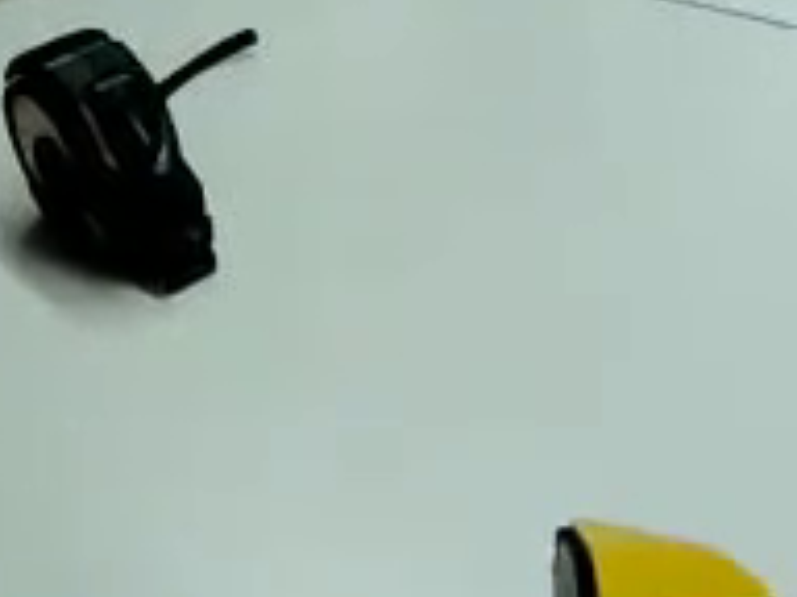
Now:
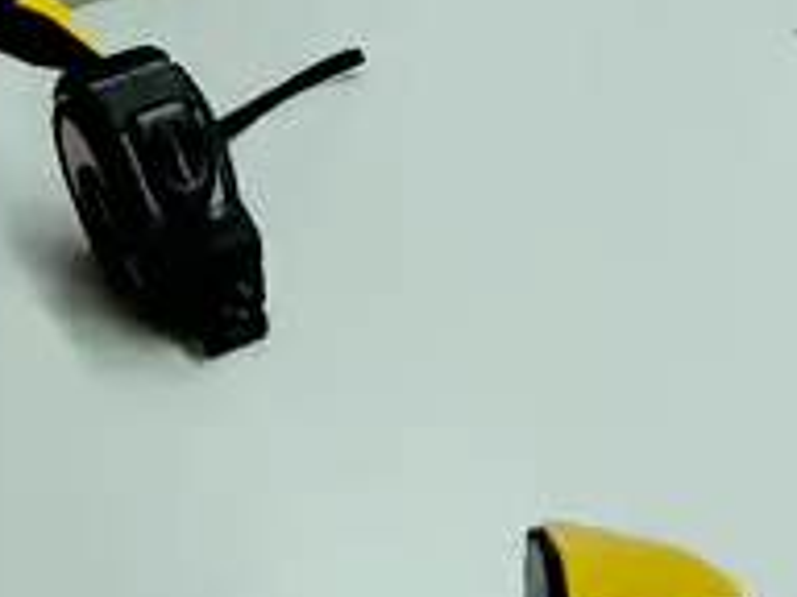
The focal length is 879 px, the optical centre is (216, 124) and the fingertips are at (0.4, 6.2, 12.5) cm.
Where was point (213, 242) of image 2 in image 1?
[163, 194]
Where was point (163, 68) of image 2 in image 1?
[107, 46]
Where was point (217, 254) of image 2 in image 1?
[168, 205]
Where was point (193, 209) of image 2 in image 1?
[144, 166]
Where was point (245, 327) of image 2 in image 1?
[198, 265]
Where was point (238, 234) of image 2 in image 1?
[183, 186]
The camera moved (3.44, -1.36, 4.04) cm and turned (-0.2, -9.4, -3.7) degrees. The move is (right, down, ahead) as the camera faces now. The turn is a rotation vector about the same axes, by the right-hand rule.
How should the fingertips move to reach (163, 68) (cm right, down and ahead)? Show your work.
Match in image 1: (107, 46)
Lens distortion: small
With the camera's turn undone = (107, 46) rotated by (0.2, 9.4, 3.7) degrees = (257, 41)
Parallax in x = 257 - 163 = 94 px
Pixels from centre = 257 - 216 = 41 px
Depth = (focal length × move right - pixels from centre × move ahead) / parallax = (879 × 3.44 - 41 × 4.04) / 94 = (3023.76 - 165.64) / 94 = 2858.12 / 94 = 30.4 cm
Right of the camera = (x - centre x) × depth / focal length = (163 - 216) × 30.4 / 879 = -1.8 cm
Down from the camera = (y - centre y) × depth / focal length = (68 - 124) × 30.4 / 879 = -1.9 cm
Offset = (right, down, depth) - fingertips = (-1.8, -1.9, 30.4) - (0.4, 6.2, 12.5) = (-2.2, -8.1, 17.9) cm
Between the fingers? no
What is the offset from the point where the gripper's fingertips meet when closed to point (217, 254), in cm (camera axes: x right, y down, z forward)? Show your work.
Match in image 1: (168, 205)
Lens distortion: small
With the camera's turn undone = (168, 205) rotated by (0.2, 9.4, 3.7) degrees = (307, 204)
Parallax in x = 307 - 217 = 90 px
Pixels from centre = 307 - 216 = 91 px
Depth = (focal length × move right - pixels from centre × move ahead) / parallax = (879 × 3.44 - 91 × 4.04) / 90 = (3023.76 - 367.64) / 90 = 2656.12 / 90 = 29.5 cm
Right of the camera = (x - centre x) × depth / focal length = (217 - 216) × 29.5 / 879 = 0.0 cm
Down from the camera = (y - centre y) × depth / focal length = (254 - 124) × 29.5 / 879 = 4.4 cm
Offset = (right, down, depth) - fingertips = (0.0, 4.4, 29.5) - (0.4, 6.2, 12.5) = (-0.4, -1.8, 17.0) cm
Between the fingers? no
